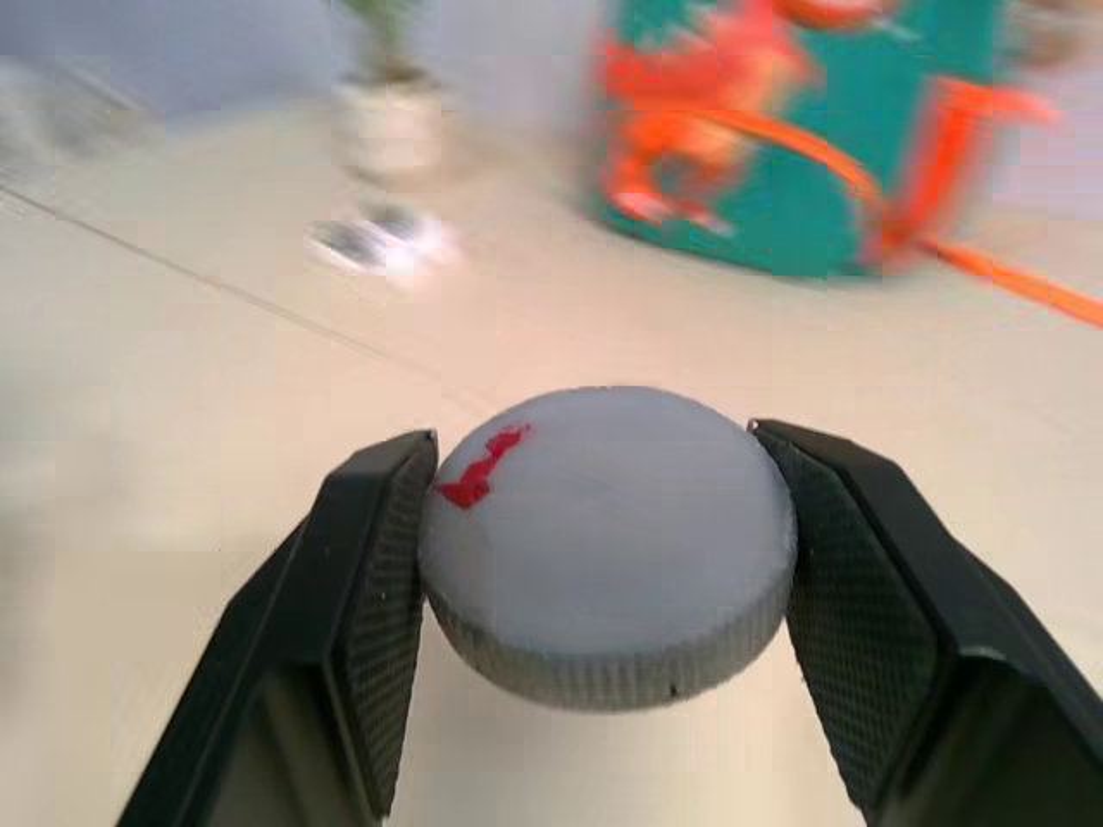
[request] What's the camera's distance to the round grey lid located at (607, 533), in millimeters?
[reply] 78 mm
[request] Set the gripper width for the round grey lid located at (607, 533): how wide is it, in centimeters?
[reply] 4.4 cm
